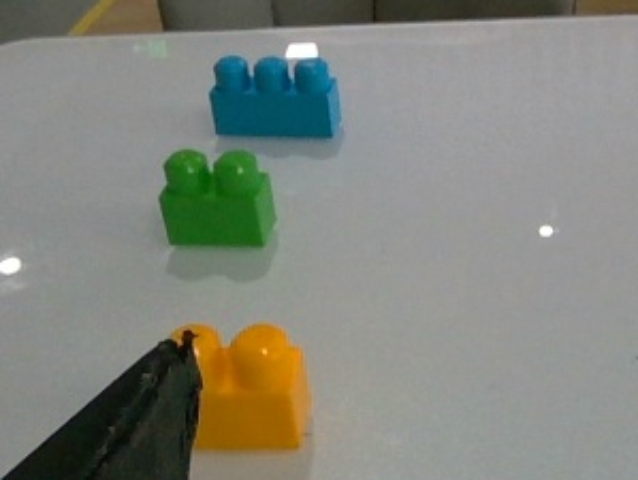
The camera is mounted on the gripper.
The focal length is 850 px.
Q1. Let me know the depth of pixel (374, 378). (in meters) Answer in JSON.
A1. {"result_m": 0.456}

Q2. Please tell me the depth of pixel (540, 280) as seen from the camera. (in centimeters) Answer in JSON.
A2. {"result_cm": 50.3}

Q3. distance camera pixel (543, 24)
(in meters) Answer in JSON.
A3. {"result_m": 0.821}

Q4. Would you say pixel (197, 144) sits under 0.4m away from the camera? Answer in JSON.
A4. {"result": false}

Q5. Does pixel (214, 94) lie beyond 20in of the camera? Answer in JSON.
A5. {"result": true}

